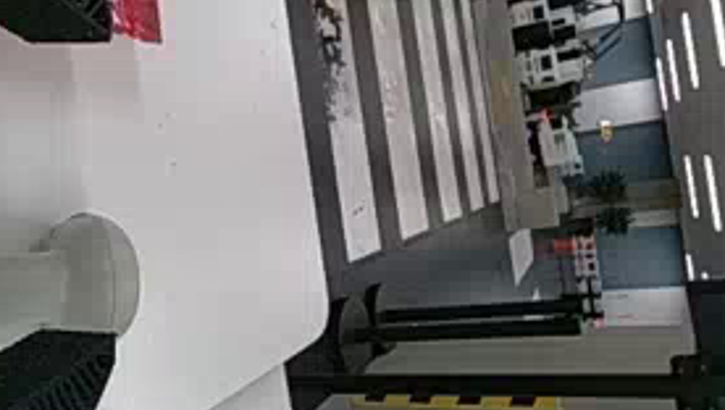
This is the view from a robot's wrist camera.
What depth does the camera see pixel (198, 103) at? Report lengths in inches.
17 inches.
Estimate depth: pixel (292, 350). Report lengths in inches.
21 inches.
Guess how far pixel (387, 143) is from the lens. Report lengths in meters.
3.14 meters.
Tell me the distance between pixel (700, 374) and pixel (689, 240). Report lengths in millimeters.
12477 millimeters.
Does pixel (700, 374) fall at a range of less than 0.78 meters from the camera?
No.
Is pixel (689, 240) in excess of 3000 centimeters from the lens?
No.
